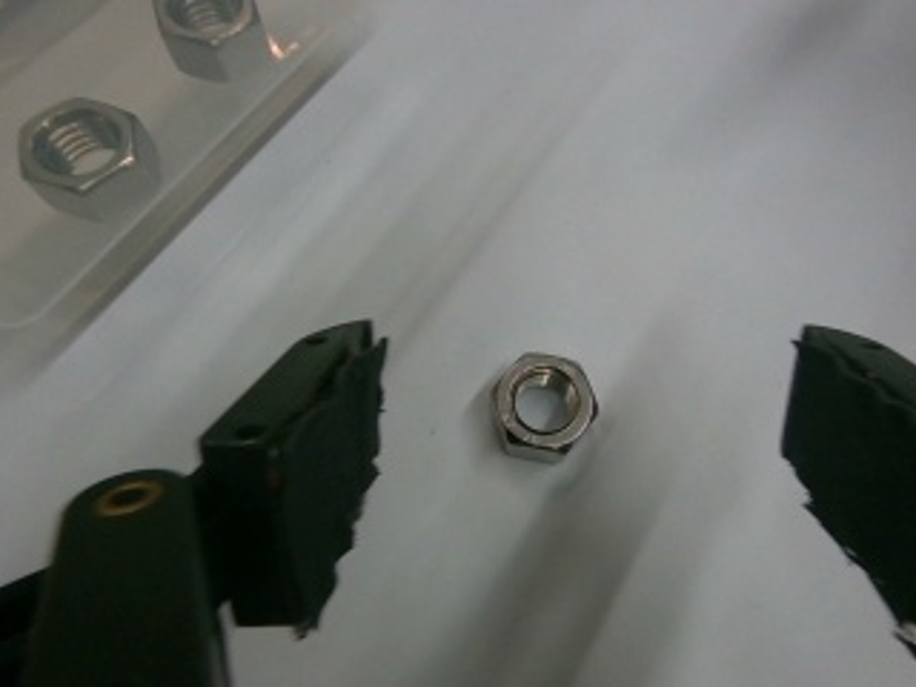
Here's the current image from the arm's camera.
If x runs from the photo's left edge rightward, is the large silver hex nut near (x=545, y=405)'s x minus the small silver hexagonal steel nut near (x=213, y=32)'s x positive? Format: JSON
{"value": "yes"}
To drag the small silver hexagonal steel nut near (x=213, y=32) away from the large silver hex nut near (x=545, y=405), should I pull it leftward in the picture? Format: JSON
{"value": "yes"}
